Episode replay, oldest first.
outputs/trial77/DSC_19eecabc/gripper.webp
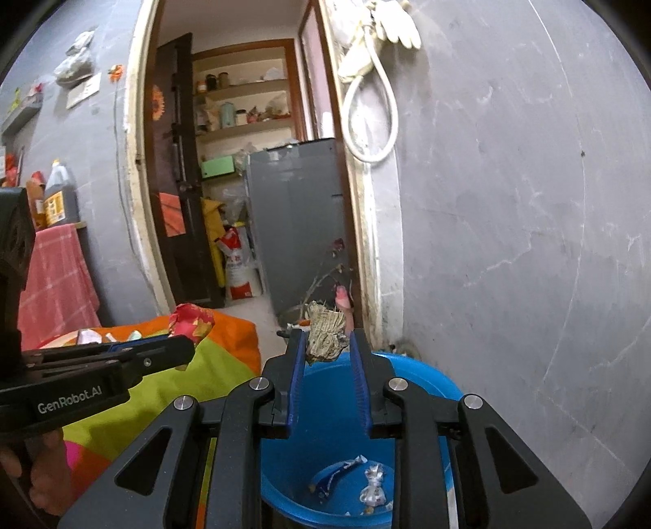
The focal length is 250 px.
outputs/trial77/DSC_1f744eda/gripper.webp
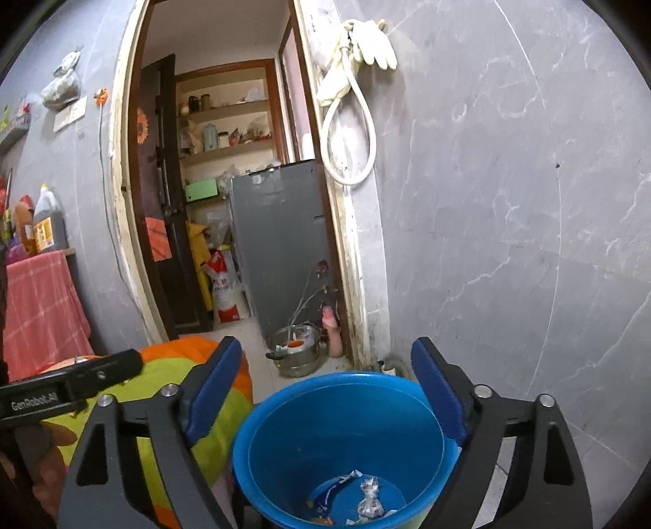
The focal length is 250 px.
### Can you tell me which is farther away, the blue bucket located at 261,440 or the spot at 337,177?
It would be the spot at 337,177.

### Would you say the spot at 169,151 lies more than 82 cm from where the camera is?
yes

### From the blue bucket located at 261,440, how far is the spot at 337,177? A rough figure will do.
Roughly 62 cm.

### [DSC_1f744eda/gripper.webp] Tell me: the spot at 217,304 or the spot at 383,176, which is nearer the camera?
The spot at 383,176 is nearer the lens.

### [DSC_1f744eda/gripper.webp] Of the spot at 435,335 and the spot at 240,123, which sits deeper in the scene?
It's the spot at 240,123.

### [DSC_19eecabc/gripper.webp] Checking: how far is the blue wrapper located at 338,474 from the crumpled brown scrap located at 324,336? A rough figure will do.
Around 44 cm.

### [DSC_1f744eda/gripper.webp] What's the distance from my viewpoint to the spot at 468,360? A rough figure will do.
About 52 cm from the camera.

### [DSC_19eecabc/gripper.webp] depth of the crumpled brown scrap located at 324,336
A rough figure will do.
Close to 12 cm.

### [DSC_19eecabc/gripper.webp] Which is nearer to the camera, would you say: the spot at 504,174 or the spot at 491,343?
The spot at 504,174 is nearer.

